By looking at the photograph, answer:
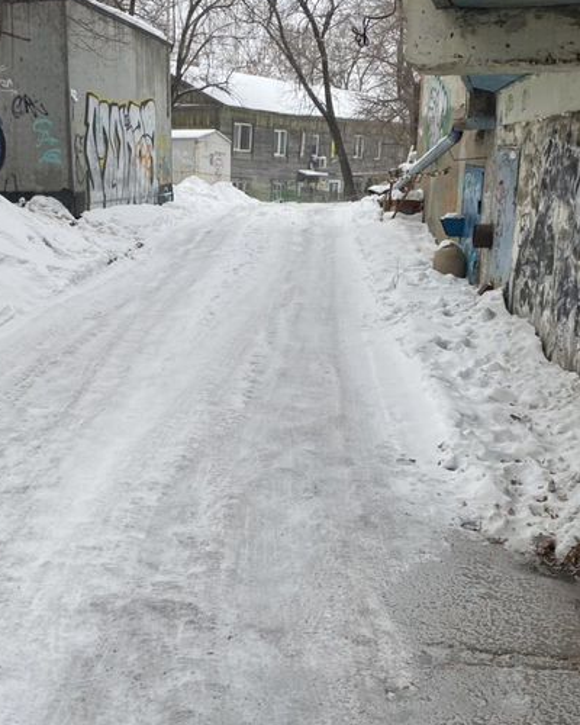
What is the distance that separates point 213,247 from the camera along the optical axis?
625 inches

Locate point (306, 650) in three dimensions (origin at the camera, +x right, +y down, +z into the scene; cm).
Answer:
(7, 119, 391)

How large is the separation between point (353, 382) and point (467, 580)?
11.2ft

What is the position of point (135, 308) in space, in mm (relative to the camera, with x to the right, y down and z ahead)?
(-1757, -617, 10556)

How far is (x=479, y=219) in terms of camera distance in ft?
40.9

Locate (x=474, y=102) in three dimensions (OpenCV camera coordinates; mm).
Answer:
(2318, -3281, 11927)

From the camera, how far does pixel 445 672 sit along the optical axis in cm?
384

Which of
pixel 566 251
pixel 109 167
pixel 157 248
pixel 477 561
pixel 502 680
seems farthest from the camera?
pixel 109 167

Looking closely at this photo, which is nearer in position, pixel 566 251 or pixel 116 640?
pixel 116 640

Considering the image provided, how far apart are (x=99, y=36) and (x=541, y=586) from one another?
15.5m

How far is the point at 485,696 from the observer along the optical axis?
370 centimetres

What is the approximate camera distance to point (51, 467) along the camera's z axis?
5601 mm

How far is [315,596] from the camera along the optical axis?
171 inches

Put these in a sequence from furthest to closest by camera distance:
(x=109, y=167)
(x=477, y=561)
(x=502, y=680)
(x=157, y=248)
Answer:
(x=109, y=167)
(x=157, y=248)
(x=477, y=561)
(x=502, y=680)

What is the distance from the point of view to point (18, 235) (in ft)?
42.1

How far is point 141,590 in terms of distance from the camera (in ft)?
13.9

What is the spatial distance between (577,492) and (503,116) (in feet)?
21.4

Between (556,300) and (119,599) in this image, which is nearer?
(119,599)

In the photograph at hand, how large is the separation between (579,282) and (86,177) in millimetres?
11755

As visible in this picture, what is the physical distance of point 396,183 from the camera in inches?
801

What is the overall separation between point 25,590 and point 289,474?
2.00 meters

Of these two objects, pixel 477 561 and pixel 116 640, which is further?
pixel 477 561

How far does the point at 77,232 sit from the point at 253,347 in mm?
7150
